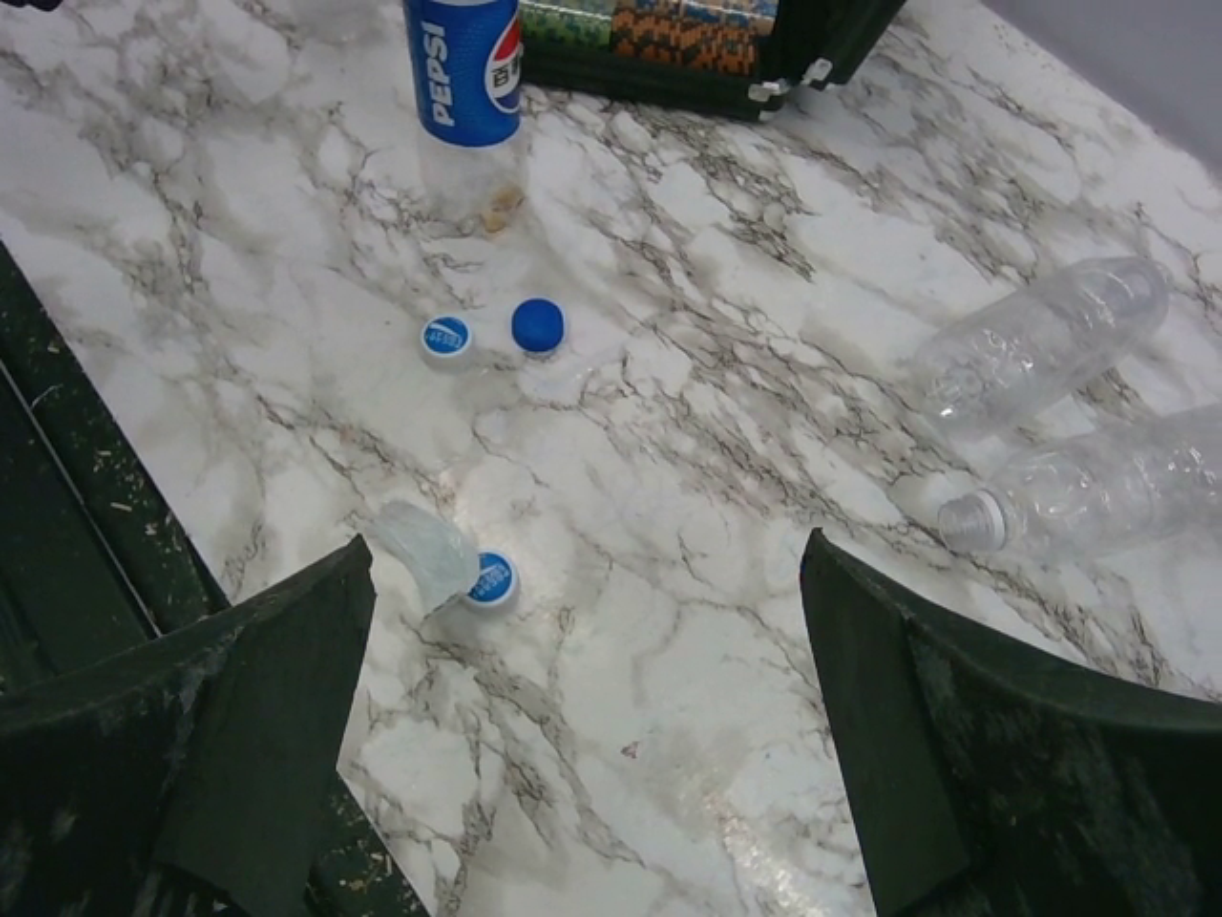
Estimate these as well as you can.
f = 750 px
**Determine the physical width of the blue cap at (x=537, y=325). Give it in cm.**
2.9 cm

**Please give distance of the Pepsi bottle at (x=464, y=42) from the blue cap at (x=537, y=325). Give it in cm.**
14.5 cm

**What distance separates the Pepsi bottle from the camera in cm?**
34.7 cm

